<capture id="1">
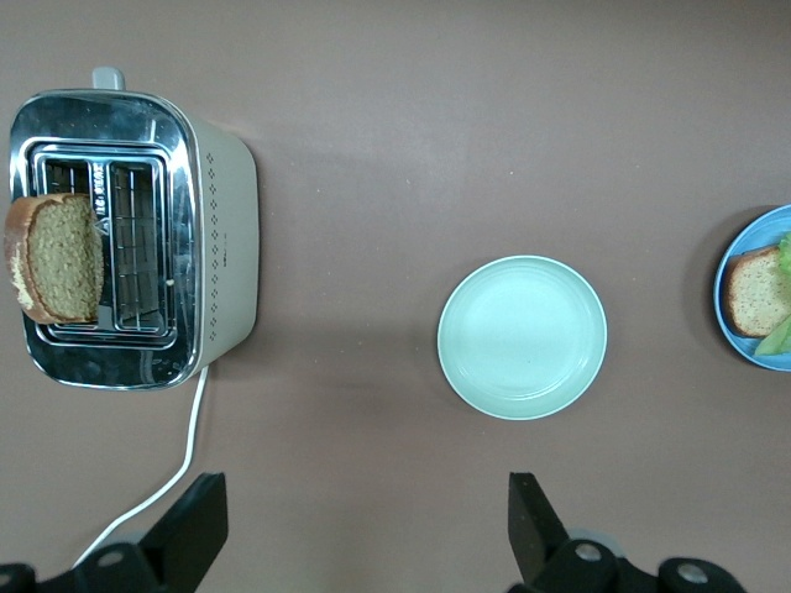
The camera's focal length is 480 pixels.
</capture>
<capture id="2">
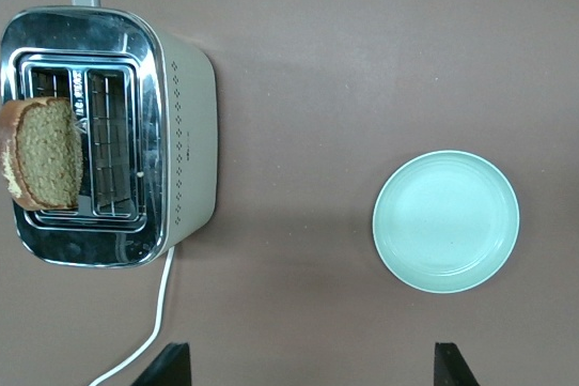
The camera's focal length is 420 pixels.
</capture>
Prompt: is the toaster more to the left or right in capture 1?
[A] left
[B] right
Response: A

